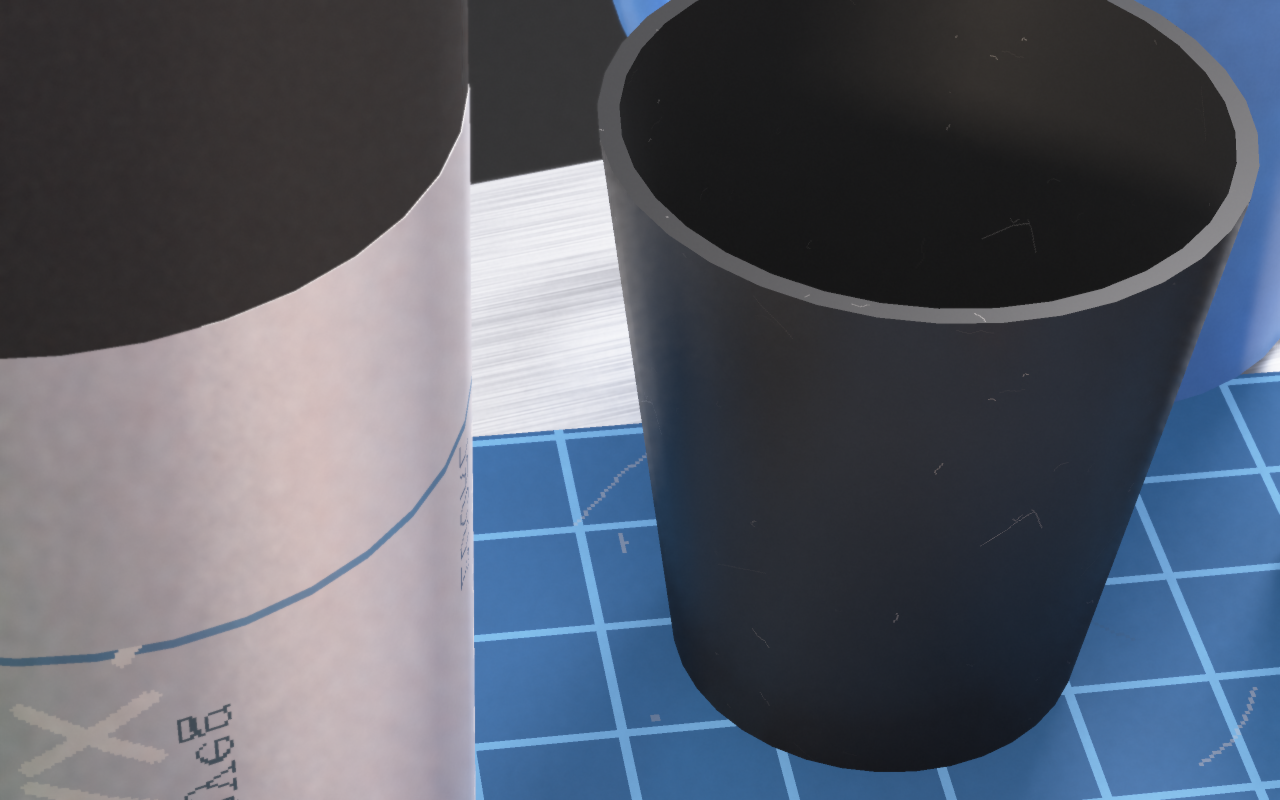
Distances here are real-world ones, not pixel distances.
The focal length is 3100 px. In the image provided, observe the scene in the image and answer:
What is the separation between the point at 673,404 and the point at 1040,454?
0.168ft

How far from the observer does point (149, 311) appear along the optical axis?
281mm

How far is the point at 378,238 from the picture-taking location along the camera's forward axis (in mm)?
296

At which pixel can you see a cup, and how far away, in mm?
(903, 444), 403 mm

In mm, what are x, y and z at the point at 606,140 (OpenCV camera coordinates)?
(-4, -35, 414)

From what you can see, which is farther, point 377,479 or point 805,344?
point 805,344

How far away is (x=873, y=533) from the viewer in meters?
0.417

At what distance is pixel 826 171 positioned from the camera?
1.537 feet

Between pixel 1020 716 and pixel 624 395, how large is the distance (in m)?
0.100

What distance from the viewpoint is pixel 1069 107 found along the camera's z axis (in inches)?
17.91

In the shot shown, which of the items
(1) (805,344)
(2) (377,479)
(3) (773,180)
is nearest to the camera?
(2) (377,479)

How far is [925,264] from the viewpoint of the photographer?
478 millimetres

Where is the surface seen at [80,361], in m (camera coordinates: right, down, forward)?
(-0.051, -0.004, 0.282)

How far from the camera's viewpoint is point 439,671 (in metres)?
0.345

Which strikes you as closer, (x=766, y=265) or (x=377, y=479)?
(x=377, y=479)

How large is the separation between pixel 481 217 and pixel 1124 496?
16.6 cm

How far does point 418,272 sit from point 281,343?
0.78 inches

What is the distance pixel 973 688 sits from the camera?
444 mm
